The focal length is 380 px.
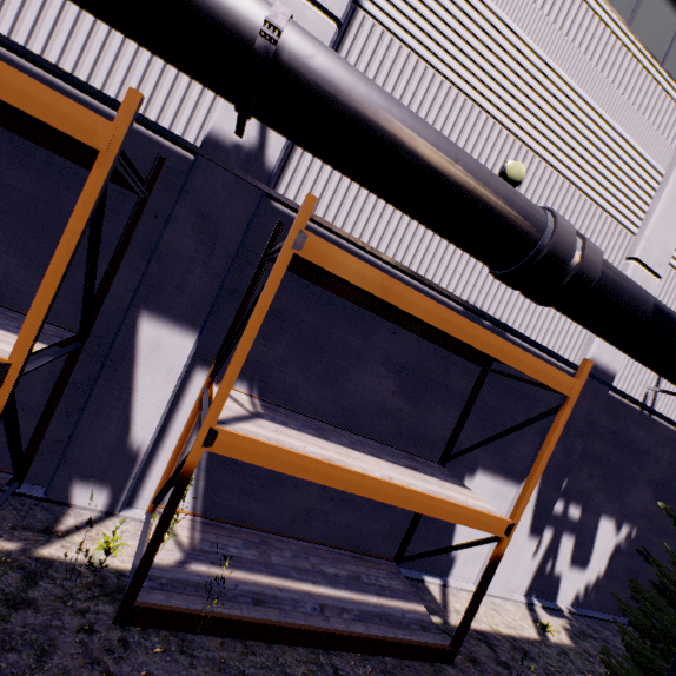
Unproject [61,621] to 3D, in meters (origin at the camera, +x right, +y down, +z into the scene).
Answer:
(-2.67, 2.75, 3.60)

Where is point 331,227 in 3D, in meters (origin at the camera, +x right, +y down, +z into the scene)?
(-0.10, -1.62, 5.60)

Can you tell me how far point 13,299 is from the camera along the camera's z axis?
4.73 metres

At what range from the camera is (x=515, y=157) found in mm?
6722

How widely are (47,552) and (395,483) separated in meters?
4.09

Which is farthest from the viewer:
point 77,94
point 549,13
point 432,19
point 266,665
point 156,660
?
point 549,13

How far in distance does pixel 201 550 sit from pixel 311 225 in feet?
16.0

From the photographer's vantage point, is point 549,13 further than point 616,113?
No

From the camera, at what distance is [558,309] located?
244 inches

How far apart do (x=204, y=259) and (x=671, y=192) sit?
9.22 meters

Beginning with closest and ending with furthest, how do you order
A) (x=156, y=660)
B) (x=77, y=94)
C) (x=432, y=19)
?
(x=156, y=660) < (x=77, y=94) < (x=432, y=19)

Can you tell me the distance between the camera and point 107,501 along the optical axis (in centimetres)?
521

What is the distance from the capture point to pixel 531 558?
8345 mm

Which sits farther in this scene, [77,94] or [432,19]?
[432,19]

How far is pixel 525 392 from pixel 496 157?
448 cm

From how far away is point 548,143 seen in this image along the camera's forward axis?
22.6 ft

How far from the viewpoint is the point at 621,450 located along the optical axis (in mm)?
8751

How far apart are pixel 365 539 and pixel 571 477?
4957 millimetres

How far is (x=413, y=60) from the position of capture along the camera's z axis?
590 cm

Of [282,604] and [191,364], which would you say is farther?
[191,364]

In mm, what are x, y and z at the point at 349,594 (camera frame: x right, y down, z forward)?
(166, 3803, 5535)

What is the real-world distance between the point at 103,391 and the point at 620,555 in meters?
12.0

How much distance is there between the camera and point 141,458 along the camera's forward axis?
5277 mm
